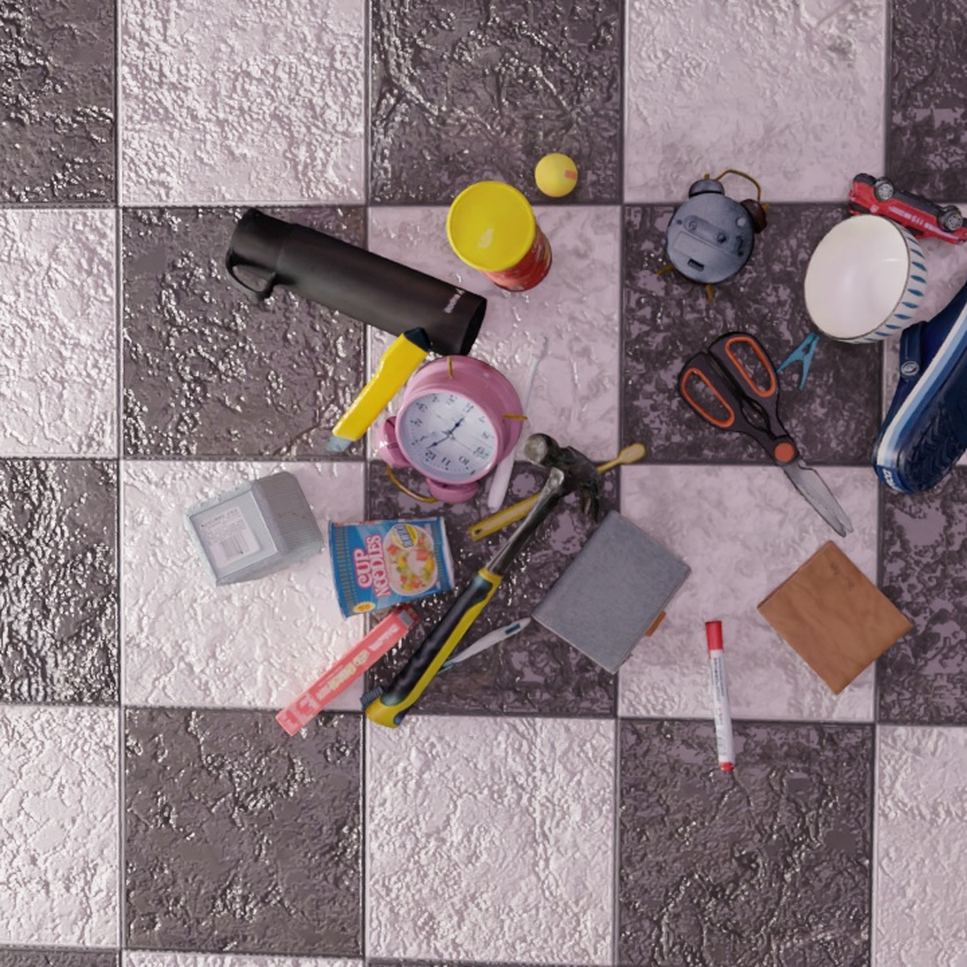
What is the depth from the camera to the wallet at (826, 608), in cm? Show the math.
Edges: (793, 572), (875, 661)
Actual span across the view ≈ 11.6 cm
Span in the image = √((875 − 793)² + (661 − 572)²) = 121 px
Focal length ≈ 1230 px
Depth = focal length × actual span ÷ span in the image = 1230 × 11.6 ÷ 121 = 117.9 cm
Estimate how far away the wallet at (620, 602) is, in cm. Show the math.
Edges: (653, 537), (571, 647)
Actual span across the view ≈ 13.2 cm
Span in the image = √((653 − 571)² + (647 − 537)²) = 137 px
Depth = focal length × actual span ÷ span in the image = 1230 × 13.2 ÷ 137 = 118.5 cm
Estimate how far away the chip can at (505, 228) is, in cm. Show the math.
Edges: (501, 181), (501, 288)
Actual span across the view ≈ 9.4 cm
Span in the image = 288 − 181 = 107 px
Depth = focal length × actual span ÷ span in the image = 1230 × 9.4 ÷ 107 = 108.1 cm
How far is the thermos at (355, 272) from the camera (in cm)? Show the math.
Edges: (228, 242), (479, 331)
Actual span across the view ≈ 25.3 cm
Span in the image = √((479 − 228)² + (331 − 242)²) = 266 px
Depth = focal length × actual span ÷ span in the image = 1230 × 25.3 ÷ 266 = 117.0 cm
